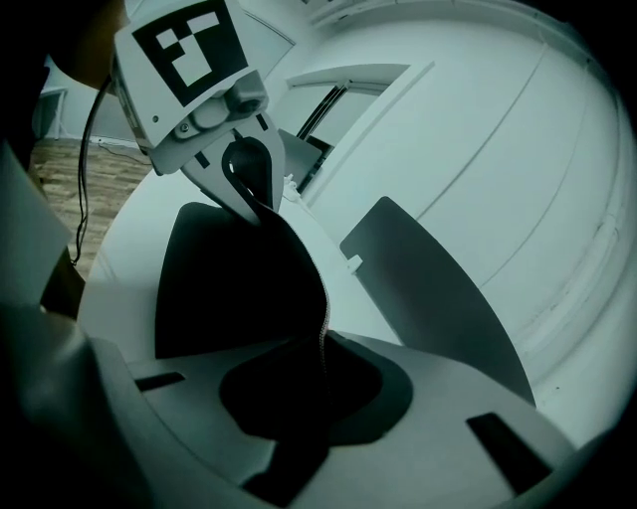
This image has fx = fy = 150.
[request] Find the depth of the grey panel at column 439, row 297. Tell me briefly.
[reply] It's about 315 mm away.
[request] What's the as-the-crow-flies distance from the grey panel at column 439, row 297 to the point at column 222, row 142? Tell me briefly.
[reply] About 480 mm, straight-line.
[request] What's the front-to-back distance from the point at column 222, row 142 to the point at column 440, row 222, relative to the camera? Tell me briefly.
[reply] The gap is 338 mm.
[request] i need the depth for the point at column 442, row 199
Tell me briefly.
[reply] It's about 414 mm away.
